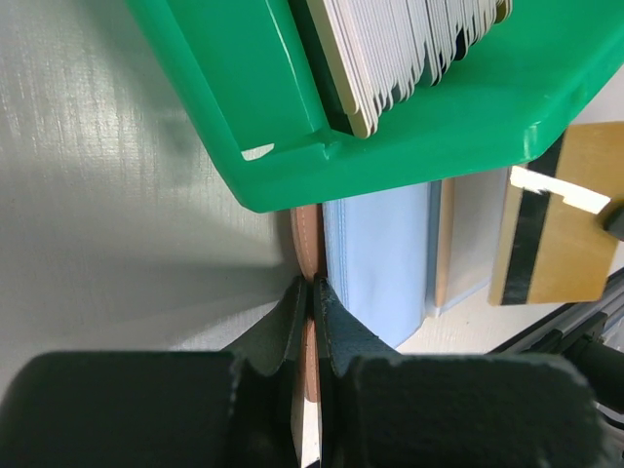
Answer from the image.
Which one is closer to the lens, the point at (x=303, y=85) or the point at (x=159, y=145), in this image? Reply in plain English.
Of the point at (x=303, y=85) and the point at (x=159, y=145), the lower depth value goes to the point at (x=303, y=85).
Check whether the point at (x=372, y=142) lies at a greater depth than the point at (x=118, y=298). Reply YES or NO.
NO
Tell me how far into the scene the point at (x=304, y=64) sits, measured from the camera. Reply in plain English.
From the lens, the point at (x=304, y=64) is about 7.6cm away.
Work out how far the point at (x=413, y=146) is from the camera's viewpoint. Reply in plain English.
The distance from the camera to the point at (x=413, y=146) is 7.8cm.
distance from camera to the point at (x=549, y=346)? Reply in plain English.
The depth of the point at (x=549, y=346) is 39.4cm.
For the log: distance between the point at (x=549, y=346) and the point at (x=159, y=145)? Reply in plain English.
The direct distance between the point at (x=549, y=346) and the point at (x=159, y=145) works out to 43.4cm.
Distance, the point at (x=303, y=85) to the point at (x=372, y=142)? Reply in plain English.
The vector from the point at (x=303, y=85) to the point at (x=372, y=142) has a length of 1.9cm.
